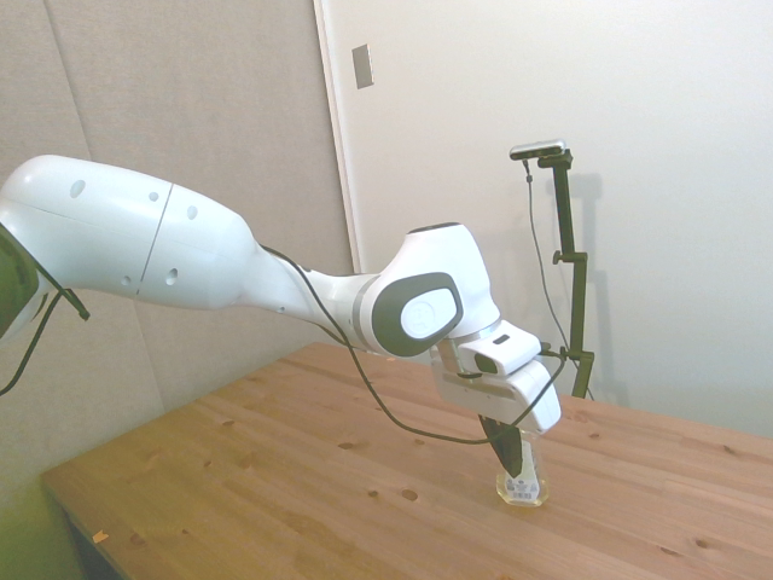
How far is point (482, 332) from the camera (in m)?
0.549
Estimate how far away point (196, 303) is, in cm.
41.8
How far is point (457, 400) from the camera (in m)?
0.651
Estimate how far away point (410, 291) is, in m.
0.490
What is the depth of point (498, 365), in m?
0.516
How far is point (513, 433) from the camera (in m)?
0.604
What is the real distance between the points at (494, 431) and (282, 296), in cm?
32.3
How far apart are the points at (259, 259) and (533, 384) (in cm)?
32.2
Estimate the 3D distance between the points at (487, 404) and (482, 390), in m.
0.018
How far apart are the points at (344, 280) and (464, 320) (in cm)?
15.6
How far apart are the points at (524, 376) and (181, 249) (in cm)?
36.7
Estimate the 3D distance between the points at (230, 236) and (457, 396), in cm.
38.3
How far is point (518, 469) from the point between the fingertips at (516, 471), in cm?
1.3
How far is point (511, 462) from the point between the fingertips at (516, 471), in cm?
3.1
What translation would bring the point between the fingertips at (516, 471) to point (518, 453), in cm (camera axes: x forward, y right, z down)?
-1.6, -0.1, -3.0
